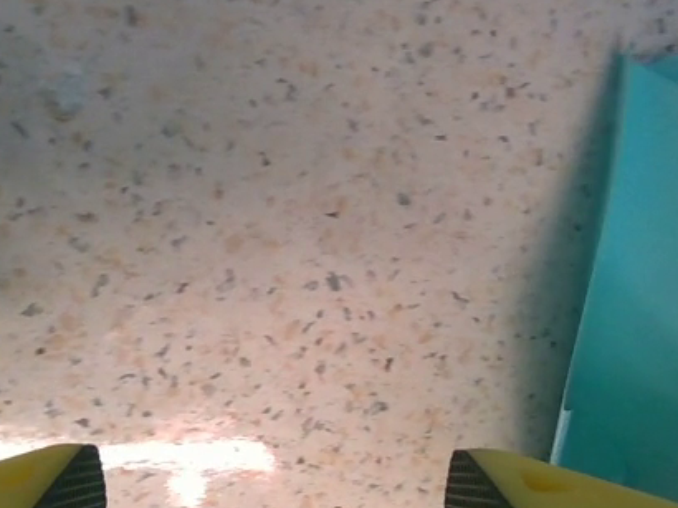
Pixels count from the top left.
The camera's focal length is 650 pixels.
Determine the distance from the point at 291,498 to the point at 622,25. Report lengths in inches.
~6.1in
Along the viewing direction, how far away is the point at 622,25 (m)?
That's 0.185m.
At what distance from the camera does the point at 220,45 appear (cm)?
Roughly 12.6cm.
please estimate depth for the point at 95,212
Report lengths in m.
About 0.120m.
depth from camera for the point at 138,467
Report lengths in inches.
The point at 138,467 sits about 5.4in away.
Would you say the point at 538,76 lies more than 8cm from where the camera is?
yes
